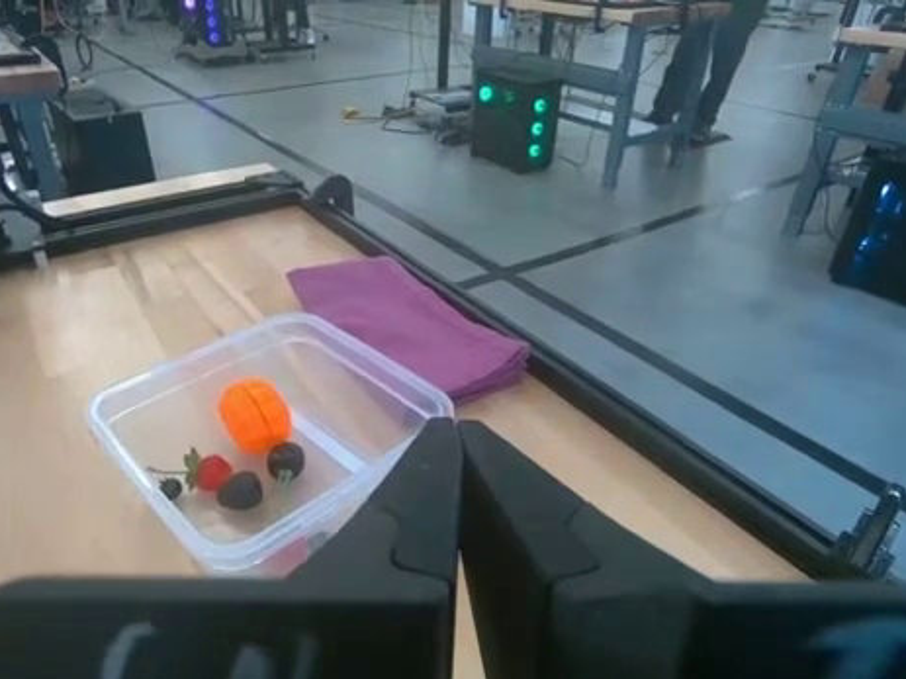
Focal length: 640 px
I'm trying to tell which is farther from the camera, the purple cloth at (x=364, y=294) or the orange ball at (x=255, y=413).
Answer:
The purple cloth.
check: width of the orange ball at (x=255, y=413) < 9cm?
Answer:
Yes.
